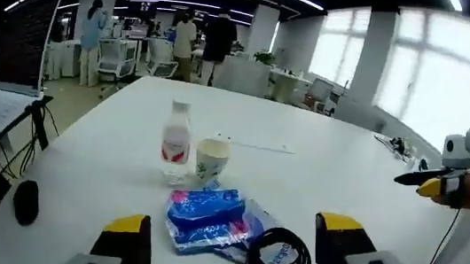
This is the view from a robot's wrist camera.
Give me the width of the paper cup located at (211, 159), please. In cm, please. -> roughly 6.2 centimetres
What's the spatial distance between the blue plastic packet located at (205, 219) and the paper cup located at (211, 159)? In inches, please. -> roughly 4.7 inches
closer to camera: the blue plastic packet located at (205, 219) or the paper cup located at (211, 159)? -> the blue plastic packet
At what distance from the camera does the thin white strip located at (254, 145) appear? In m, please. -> roughly 0.598 metres
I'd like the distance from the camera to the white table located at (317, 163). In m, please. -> roughly 0.594 metres
